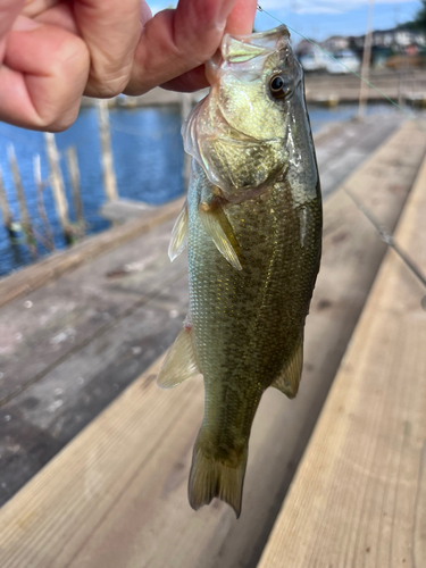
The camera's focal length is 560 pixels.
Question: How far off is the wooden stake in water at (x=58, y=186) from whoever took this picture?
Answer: roughly 3.716 meters

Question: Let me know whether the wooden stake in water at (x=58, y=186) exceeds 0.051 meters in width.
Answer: yep

